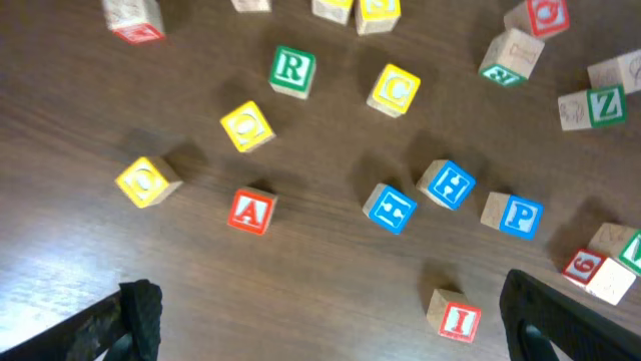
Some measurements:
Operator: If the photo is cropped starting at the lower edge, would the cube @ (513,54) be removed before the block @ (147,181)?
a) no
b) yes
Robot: a)
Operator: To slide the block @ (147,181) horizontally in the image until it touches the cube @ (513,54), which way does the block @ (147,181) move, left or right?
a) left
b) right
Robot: b)
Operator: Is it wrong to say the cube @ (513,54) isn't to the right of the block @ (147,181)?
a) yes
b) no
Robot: a)
